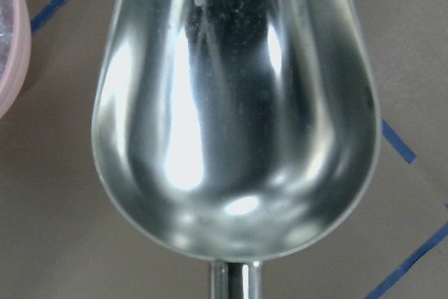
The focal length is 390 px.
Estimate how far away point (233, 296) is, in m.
0.110
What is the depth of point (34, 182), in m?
0.359
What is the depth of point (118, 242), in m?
0.368
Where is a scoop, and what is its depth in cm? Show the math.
Position in the image: (235, 128)
Opposite edges: (116, 204), (355, 204)
Apparent span = 355 - 116 = 239 px
Physical span: about 9.0 cm
Distance = focal length * physical span / apparent span = 390 * 9.0 / 239 = 14.7 cm
